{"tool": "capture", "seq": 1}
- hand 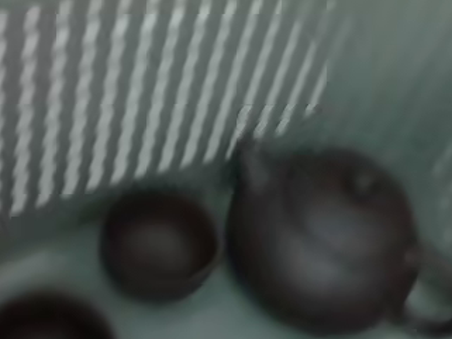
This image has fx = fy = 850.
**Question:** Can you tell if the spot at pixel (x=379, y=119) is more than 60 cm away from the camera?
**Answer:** no

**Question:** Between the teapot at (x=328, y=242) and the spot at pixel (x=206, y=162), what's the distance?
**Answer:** My estimate is 6.6 cm.

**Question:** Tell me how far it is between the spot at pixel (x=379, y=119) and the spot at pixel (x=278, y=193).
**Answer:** 6.3 cm or so.

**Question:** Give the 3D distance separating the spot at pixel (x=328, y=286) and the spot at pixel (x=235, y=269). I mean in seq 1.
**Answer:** Approximately 4.1 cm.

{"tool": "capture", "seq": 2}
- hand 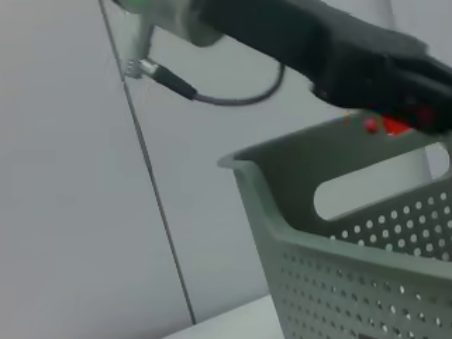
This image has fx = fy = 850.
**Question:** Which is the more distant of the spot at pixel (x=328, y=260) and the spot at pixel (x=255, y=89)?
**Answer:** The spot at pixel (x=255, y=89).

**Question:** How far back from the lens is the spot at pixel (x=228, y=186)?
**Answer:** Maybe 88.2 cm.

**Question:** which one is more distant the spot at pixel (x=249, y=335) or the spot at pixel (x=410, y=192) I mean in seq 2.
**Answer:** It would be the spot at pixel (x=249, y=335).

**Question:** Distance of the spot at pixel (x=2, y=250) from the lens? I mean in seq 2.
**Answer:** The spot at pixel (x=2, y=250) sits about 82.0 cm away.

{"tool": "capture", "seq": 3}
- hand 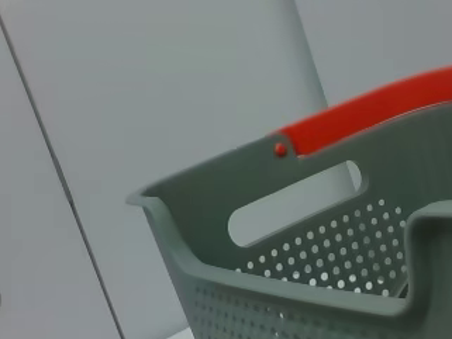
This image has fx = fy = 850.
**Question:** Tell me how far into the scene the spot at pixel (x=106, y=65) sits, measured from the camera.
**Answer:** I'd estimate 85.2 cm.

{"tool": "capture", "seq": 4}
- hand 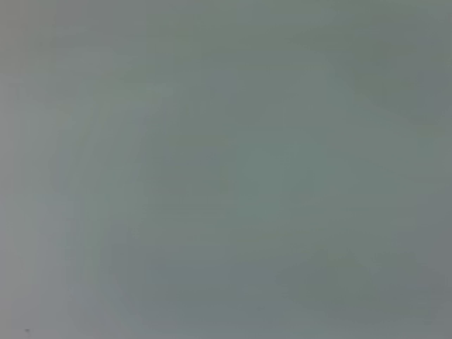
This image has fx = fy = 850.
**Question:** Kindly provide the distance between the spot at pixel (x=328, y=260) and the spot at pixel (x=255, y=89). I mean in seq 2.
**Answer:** Roughly 49.1 cm in a straight line.

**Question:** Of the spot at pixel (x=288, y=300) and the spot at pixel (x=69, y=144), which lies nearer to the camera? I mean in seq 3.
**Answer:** The spot at pixel (x=288, y=300), it seems.

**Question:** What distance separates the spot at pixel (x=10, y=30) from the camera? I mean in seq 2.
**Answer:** The depth is 80.3 cm.

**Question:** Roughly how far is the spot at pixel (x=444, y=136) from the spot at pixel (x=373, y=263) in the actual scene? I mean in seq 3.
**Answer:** Close to 10.2 cm.

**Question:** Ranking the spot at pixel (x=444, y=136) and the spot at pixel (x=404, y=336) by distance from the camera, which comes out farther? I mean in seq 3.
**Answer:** The spot at pixel (x=444, y=136).

